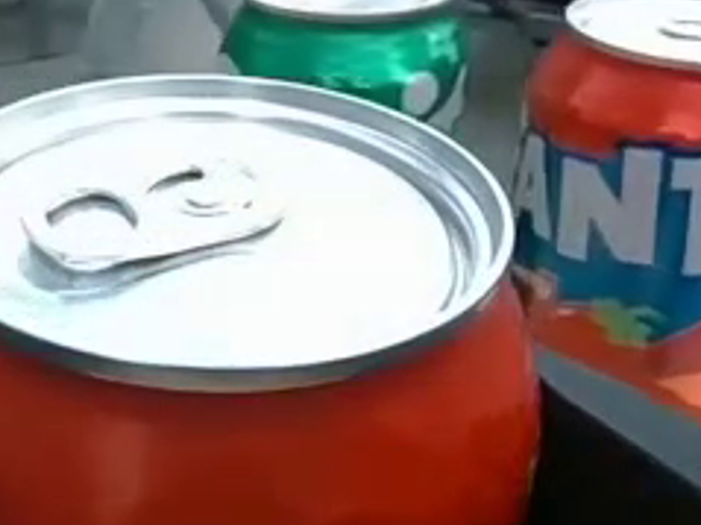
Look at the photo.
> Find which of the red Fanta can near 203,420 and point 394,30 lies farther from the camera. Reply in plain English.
Point 394,30 is more distant.
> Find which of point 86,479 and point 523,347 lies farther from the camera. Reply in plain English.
Point 523,347 is more distant.
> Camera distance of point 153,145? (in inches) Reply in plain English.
About 3.6 inches from the camera.
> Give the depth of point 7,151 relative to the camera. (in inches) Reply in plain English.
3.4 inches, roughly.
